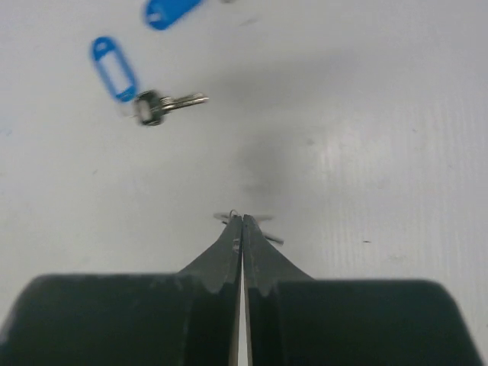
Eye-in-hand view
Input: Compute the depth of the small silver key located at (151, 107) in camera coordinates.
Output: 8.6 in
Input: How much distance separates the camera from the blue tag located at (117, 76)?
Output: 8.6 in
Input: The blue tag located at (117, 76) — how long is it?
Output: 2.0 in
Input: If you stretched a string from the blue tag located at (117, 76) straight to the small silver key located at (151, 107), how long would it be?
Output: 1.3 in
